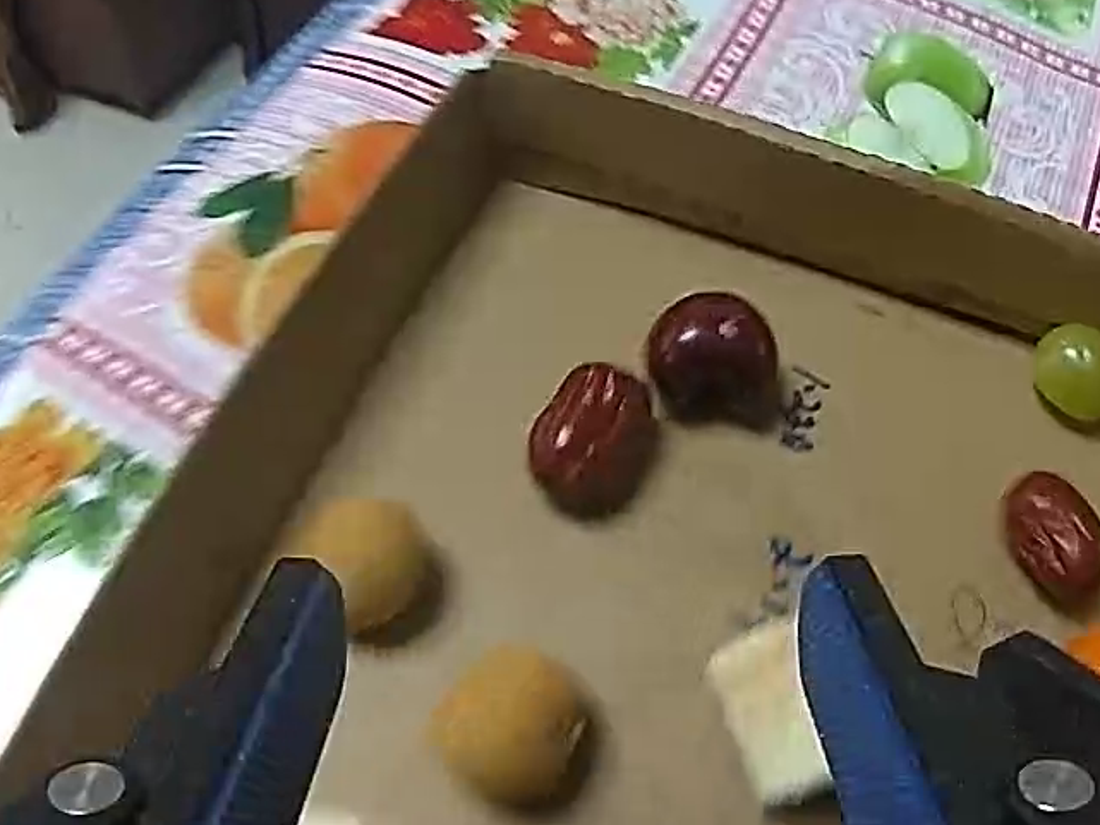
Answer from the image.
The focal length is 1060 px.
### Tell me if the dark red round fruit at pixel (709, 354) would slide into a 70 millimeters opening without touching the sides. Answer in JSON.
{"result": true}

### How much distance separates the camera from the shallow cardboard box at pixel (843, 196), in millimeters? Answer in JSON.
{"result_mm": 247}

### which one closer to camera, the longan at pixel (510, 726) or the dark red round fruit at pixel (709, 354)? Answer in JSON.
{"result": "longan"}

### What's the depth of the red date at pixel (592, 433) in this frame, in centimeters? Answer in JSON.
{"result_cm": 21.7}

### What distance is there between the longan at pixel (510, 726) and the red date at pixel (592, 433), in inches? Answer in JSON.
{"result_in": 2.6}

